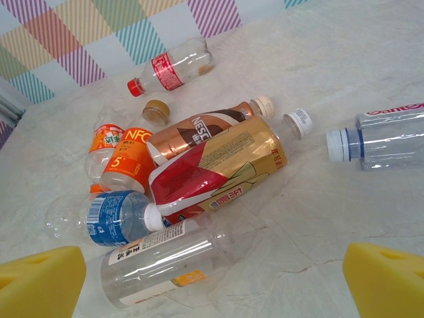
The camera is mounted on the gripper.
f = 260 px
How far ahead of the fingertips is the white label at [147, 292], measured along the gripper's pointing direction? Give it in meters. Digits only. 0.088
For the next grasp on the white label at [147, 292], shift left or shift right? left
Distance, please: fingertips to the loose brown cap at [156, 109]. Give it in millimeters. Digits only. 337
